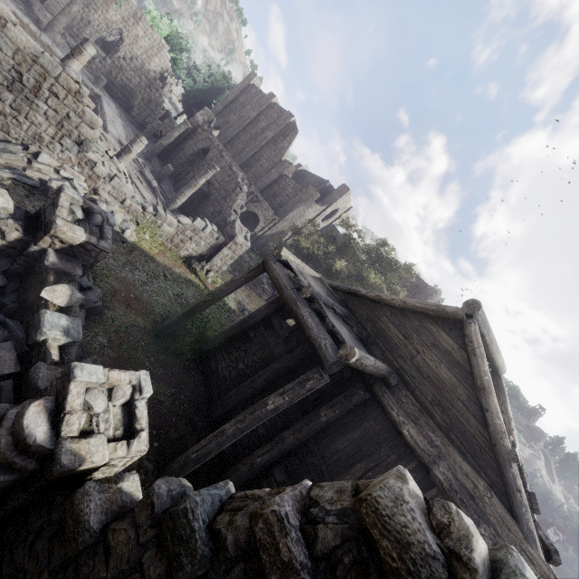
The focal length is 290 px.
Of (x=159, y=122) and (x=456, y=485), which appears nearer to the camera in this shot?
(x=456, y=485)

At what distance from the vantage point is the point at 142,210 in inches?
531

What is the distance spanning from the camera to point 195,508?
302 cm

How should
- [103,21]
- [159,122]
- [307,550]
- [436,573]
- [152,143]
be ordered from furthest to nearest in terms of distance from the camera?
[103,21], [152,143], [159,122], [307,550], [436,573]

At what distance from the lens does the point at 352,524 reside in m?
2.52

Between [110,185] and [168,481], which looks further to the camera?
[110,185]

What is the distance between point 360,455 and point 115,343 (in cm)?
742

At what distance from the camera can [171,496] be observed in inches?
135

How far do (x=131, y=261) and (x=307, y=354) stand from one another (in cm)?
822

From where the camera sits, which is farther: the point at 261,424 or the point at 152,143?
the point at 152,143

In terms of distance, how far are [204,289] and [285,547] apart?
46.8 feet

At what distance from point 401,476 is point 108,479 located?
12.3ft

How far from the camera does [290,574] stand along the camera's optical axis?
2.46 metres

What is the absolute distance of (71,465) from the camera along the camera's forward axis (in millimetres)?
3748

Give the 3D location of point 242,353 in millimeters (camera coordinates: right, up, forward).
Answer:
(-1776, -2386, 10828)

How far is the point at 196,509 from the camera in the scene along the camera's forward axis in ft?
9.93

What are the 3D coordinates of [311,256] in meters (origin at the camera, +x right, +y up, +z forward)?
(1.82, 2.71, 23.78)

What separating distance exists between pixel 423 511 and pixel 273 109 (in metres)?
42.7

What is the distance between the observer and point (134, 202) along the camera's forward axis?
1311cm

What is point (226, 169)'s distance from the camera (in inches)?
811

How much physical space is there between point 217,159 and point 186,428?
1920 cm

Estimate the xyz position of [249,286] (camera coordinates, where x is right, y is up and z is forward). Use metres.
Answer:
(-3.25, 0.26, 23.39)

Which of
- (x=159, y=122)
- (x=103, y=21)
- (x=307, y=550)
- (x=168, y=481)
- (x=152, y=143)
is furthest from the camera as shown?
(x=103, y=21)
